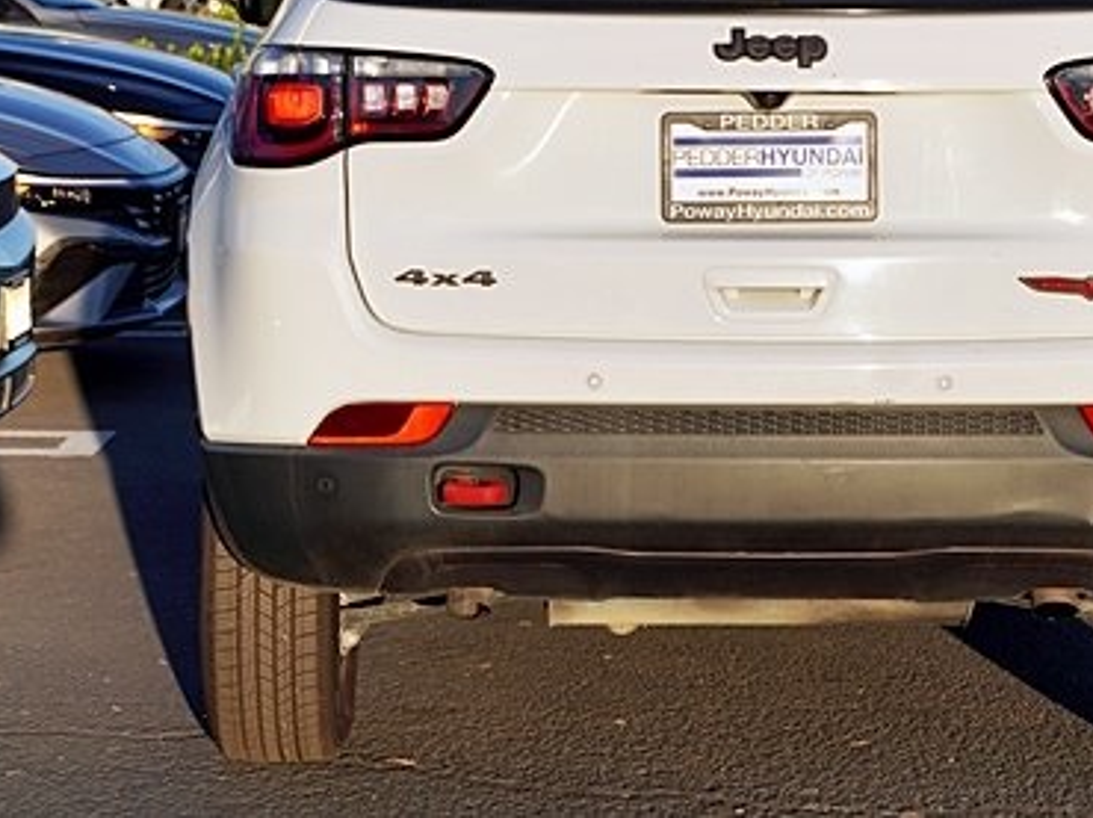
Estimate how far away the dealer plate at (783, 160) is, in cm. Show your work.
Edge pixels: (661, 166), (876, 166)
Physical size ≈ 30.7 cm
Apparent size = 876 − 661 = 215 px
Focal length ≈ 3940 px
Distance = focal length × physical size / apparent size = 3940 × 30.7 / 215 = 562.6 cm
